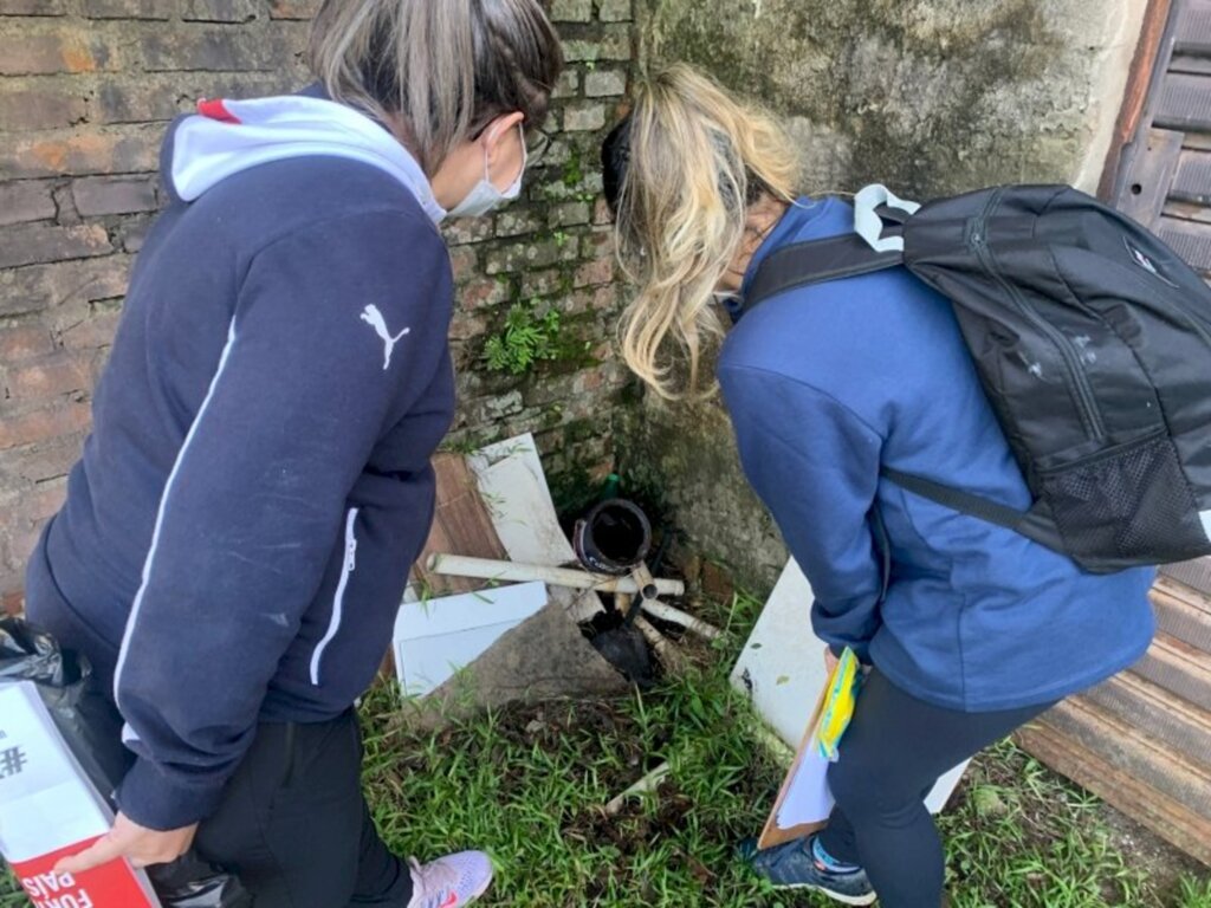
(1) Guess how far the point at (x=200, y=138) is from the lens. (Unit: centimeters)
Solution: Looks like 104.7 cm.
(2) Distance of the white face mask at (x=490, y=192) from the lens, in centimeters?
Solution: 118.4 cm, roughly.
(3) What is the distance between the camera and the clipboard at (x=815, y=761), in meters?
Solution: Depth: 1.575 m.
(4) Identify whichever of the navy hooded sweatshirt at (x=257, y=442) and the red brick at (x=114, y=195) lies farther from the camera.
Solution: the red brick
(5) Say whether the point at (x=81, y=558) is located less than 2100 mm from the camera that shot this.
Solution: Yes.
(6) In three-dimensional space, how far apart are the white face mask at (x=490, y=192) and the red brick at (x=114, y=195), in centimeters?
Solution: It's about 75.3 cm.
